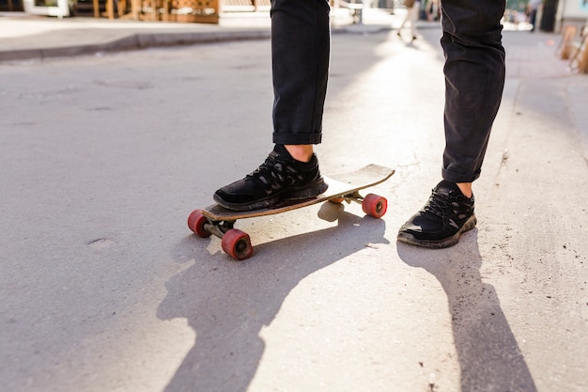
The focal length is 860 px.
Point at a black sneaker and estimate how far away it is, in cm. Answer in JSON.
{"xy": [273, 183], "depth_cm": 221.6}
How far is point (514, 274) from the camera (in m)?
2.044
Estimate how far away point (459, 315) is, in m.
1.866
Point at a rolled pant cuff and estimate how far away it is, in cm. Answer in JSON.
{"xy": [297, 138], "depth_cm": 221.9}
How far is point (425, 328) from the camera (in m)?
1.817
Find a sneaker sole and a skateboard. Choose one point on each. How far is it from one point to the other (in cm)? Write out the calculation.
Sneaker sole: at (277, 197), depth ≈ 223.8 cm
Skateboard: at (334, 195), depth ≈ 229.4 cm
Offset across the image ≈ 15.2 cm
Depth offset = 229.4 - 223.8 = 5.6 cm
Total distance = √(offset across the image² + depth offset²) = √(15.2² + 5.6²) = 16.2 cm
